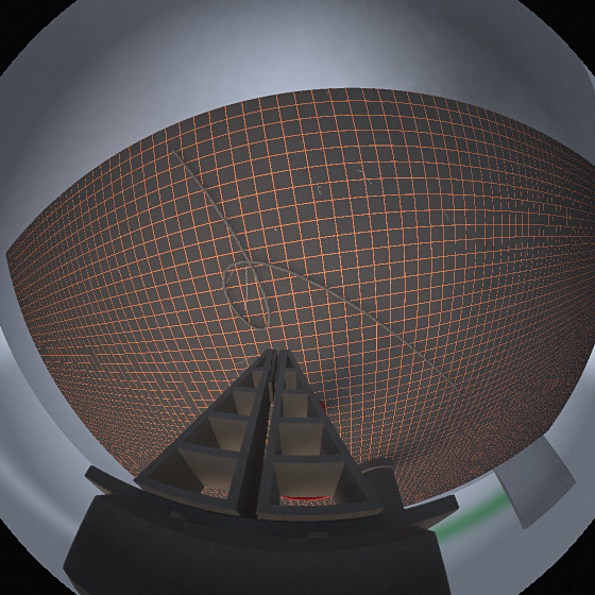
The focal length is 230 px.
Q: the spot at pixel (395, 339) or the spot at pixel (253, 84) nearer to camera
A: the spot at pixel (395, 339)
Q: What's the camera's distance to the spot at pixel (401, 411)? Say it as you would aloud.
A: two hundred eighty-six millimetres
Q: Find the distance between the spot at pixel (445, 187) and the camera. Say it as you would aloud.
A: one hundred eighty-two millimetres
